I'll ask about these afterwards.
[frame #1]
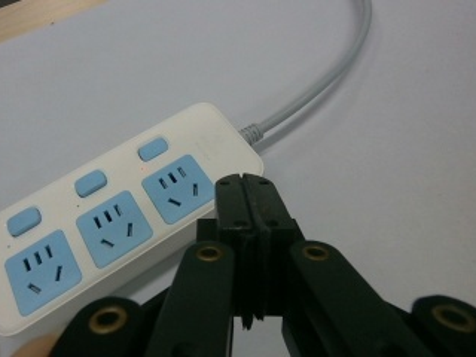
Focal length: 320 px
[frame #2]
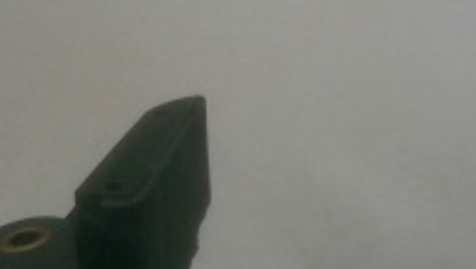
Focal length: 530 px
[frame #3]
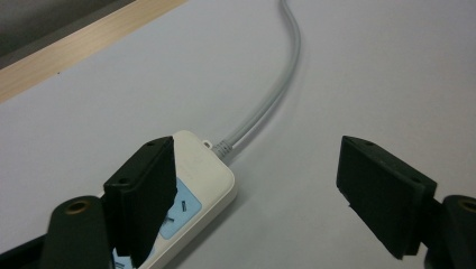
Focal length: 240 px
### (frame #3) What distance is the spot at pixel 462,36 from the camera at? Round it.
28 centimetres

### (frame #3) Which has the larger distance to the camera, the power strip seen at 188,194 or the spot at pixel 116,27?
The spot at pixel 116,27

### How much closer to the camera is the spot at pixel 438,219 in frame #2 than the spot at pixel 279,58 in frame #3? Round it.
12 centimetres

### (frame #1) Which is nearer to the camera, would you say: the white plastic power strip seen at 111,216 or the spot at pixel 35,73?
The white plastic power strip seen at 111,216

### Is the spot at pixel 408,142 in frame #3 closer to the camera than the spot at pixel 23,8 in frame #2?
Yep

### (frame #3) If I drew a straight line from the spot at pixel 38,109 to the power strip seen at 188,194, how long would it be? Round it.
22 centimetres

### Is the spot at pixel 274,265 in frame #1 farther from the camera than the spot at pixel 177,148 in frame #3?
Nope

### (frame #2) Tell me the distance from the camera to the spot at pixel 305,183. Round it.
18 centimetres

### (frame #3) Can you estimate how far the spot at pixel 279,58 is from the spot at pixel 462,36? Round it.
22 centimetres

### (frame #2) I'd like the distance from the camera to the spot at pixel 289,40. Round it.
23 centimetres

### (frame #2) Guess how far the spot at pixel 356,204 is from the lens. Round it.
17 centimetres

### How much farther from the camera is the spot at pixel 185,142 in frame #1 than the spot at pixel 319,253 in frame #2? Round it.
4 centimetres

